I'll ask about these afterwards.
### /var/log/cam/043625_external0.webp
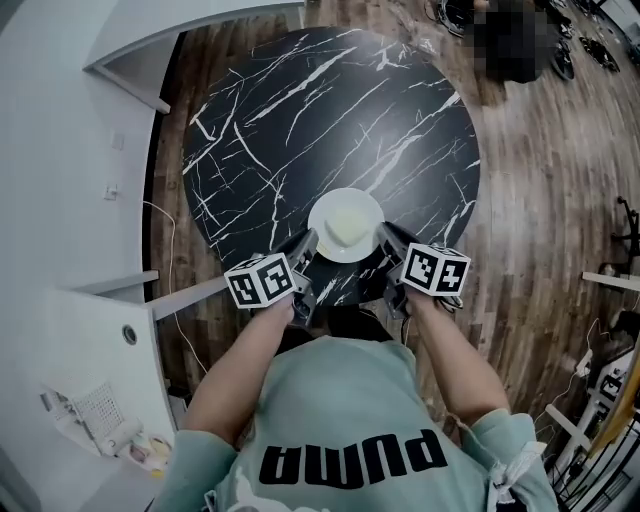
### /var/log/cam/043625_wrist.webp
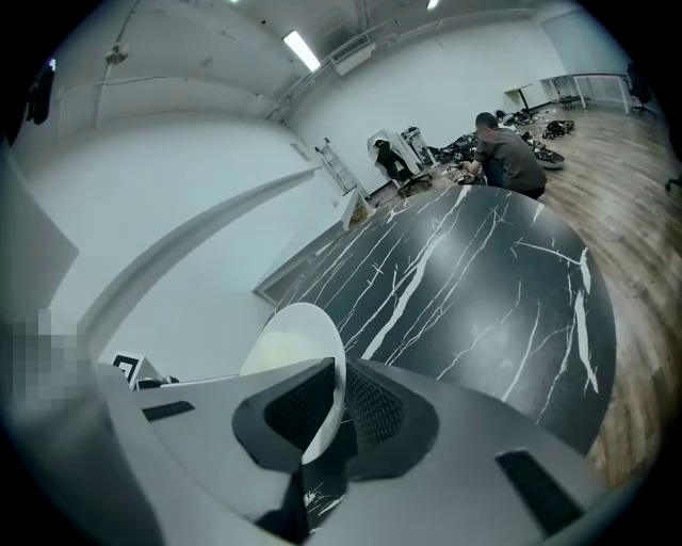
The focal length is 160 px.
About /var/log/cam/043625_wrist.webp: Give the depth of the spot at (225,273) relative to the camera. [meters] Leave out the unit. 1.1
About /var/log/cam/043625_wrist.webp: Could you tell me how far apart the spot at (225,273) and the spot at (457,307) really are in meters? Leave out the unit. 1.4
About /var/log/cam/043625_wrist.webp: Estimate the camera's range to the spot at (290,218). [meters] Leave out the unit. 2.0
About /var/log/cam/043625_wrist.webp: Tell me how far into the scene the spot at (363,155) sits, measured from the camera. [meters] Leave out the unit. 3.3
